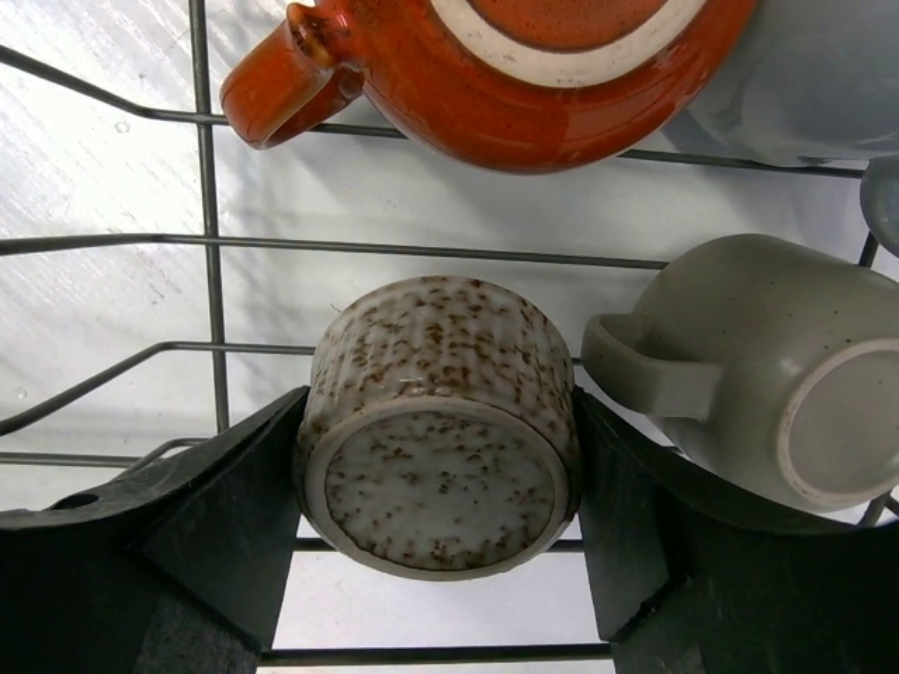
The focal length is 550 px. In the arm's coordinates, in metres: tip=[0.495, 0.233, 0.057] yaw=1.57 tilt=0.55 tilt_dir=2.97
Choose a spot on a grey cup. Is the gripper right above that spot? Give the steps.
Grey cup: pixel (759, 378)
Spot straight below the gripper: (441, 403)
Gap right in the picture ≈ 0.065 m
Gap up in the picture ≈ 0.020 m
Picture right, in the arm's axes = (cos(yaw), sin(yaw)) = (cos(1.57), sin(1.57)) = (0.001, 1.000)
Picture up, in the arm's axes = (-sin(yaw), cos(yaw)) = (-1.000, 0.001)
Move = gap right × picture right + gap up × picture up = 0.065 × (0.001, 1.000) + 0.020 × (-1.000, 0.001) = (-0.020, 0.065) m
New position = tip + move = (0.495, 0.233) + (-0.020, 0.065) = (0.475, 0.298) m
Length of the move = √((-0.020)² + 0.065²) = 0.068 m
Lined up (within 0.02 m)? 0.068 ≥ 0.02, so no
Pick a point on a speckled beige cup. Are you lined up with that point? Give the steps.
Speckled beige cup: pixel (438, 423)
Spot straight below the gripper: (441, 403)
Gap right in the picture ≈ -0.002 m
Gap up in the picture ≈ 0.015 m (measured parallel to the ground, though from here the point appears below the landing spot)
Picture right, in the arm's axes = (cos(yaw), sin(yaw)) = (cos(1.57), sin(1.57)) = (0.001, 1.000)
Picture up, in the arm's axes = (-sin(yaw), cos(yaw)) = (-1.000, 0.001)
Move = gap right × picture right + gap up × picture up = -0.002 × (0.001, 1.000) + 0.015 × (-1.000, 0.001) = (-0.015, -0.002) m
New position = tip + move = (0.495, 0.233) + (-0.015, -0.002) = (0.480, 0.231) m
Length of the move = √((-0.015)² + (-0.002)²) = 0.015 m
Lined up (within 0.02 m)? 0.015 < 0.02, so yes
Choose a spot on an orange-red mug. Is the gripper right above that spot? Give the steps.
Orange-red mug: pixel (535, 70)
Spot straight below the gripper: (441, 403)
Gap right in the picture ≈ 0.013 m
Gap up in the picture ≈ 0.077 m
Picture right, in the arm's axes = (cos(yaw), sin(yaw)) = (cos(1.57), sin(1.57)) = (0.001, 1.000)
Picture up, in the arm's axes = (-sin(yaw), cos(yaw)) = (-1.000, 0.001)
Move = gap right × picture right + gap up × picture up = 0.013 × (0.001, 1.000) + 0.077 × (-1.000, 0.001) = (-0.077, 0.013) m
New position = tip + move = (0.495, 0.233) + (-0.077, 0.013) = (0.418, 0.246) m
Length of the move = √((-0.077)² + 0.013²) = 0.078 m
Lined up (within 0.02 m)? 0.078 ≥ 0.02, so no
